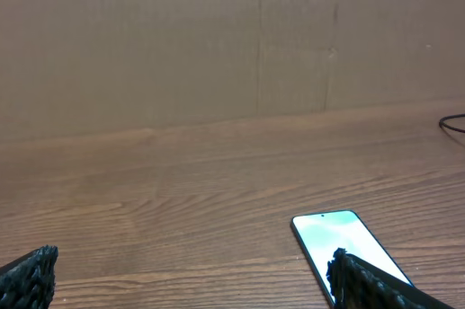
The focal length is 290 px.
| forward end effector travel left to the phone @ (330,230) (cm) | 18.1 |
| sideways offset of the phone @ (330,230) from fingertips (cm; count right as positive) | 14.7 |
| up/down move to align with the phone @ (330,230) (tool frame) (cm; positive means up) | -13.3 |
